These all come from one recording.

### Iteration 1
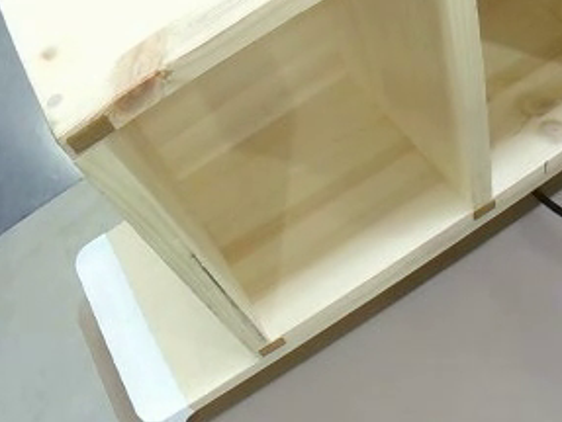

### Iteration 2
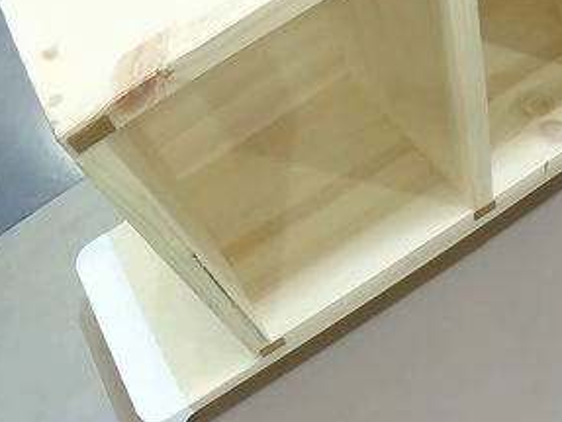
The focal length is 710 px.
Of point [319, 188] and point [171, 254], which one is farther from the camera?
Probably point [319, 188].

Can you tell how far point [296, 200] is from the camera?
That's 57.0 cm.

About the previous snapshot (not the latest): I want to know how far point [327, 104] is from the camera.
Around 61.2 cm.

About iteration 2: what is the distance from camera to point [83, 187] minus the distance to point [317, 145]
Just about 137.1 cm.

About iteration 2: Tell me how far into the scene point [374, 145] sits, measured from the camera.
Depth: 58.0 cm.

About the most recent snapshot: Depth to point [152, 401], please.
Looks like 52.9 cm.

